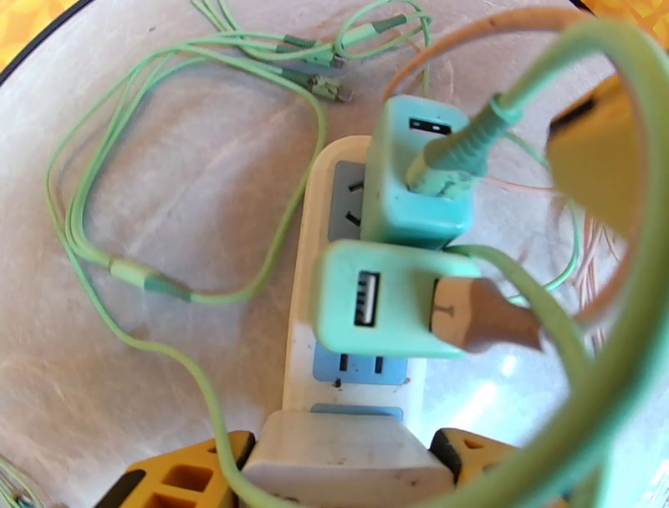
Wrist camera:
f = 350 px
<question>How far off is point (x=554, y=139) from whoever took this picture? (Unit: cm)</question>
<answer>6.6 cm</answer>
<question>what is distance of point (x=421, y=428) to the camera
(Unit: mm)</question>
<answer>148 mm</answer>
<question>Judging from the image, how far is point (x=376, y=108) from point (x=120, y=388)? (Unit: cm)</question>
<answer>19.0 cm</answer>
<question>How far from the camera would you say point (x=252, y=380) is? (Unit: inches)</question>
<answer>5.6 in</answer>
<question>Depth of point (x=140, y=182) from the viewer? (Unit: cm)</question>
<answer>14.8 cm</answer>
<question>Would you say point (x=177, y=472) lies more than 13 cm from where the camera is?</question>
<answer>no</answer>
